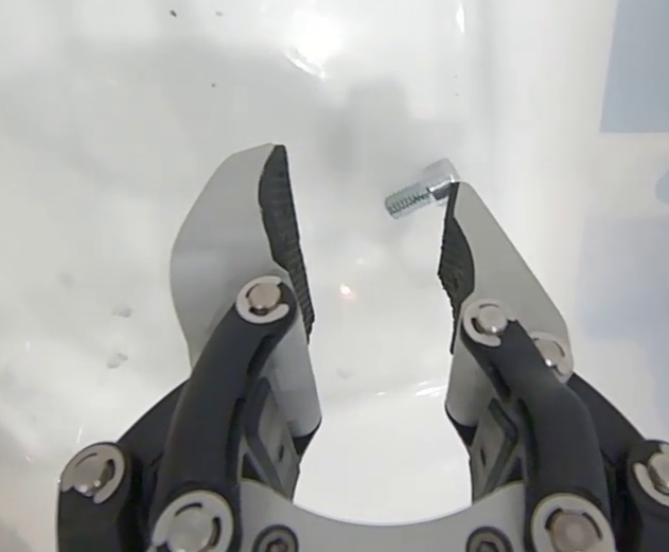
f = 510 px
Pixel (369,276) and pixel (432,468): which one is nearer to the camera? pixel (369,276)
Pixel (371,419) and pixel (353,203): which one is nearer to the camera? pixel (353,203)
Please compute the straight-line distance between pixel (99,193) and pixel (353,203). 6.8 centimetres
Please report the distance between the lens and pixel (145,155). 13.0 centimetres
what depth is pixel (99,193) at 13.5 centimetres
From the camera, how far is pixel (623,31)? 11.9 centimetres
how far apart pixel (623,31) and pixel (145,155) 13.0 centimetres
